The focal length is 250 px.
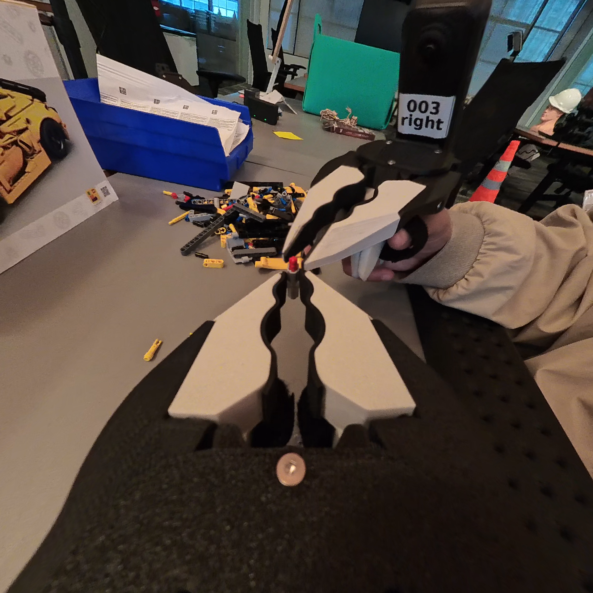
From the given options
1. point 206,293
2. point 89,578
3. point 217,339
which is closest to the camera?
point 89,578

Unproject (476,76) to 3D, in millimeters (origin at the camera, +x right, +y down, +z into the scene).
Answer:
(3496, -4263, 4827)

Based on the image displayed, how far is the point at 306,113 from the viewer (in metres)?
1.160

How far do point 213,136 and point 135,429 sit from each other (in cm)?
42.5

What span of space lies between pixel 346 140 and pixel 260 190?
0.683 metres

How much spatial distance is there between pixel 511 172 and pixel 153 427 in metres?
5.040

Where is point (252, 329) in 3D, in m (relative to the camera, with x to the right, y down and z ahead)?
(-0.016, 0.012, 0.091)

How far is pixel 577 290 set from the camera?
10.34 inches

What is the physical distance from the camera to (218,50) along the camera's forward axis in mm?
4904

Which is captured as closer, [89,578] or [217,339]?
[89,578]

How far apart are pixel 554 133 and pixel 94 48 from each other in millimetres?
5387

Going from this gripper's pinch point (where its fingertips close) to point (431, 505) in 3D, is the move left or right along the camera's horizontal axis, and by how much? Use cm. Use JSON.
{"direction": "right", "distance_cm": 2.4}

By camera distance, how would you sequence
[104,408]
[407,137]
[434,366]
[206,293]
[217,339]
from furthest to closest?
[206,293] → [434,366] → [407,137] → [104,408] → [217,339]

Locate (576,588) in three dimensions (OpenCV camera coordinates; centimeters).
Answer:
(15.3, 16.0, 13.6)

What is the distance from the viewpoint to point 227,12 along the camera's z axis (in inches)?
187.44

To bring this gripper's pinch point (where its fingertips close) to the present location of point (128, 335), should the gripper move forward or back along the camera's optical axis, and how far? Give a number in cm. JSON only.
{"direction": "forward", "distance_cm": 7.0}

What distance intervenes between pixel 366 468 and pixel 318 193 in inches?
6.19

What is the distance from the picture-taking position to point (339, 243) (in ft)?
0.451

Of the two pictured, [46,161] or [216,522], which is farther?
[46,161]

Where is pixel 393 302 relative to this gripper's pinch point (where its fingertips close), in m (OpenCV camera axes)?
(0.122, 0.022, 0.161)

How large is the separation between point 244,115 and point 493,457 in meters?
0.652

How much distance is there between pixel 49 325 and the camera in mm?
216

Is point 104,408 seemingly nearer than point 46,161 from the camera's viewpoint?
Yes

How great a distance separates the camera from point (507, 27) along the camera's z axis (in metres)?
4.391

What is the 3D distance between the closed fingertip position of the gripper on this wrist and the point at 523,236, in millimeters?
253

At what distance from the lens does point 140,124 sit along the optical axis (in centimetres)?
37.4

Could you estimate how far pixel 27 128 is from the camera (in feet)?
0.836
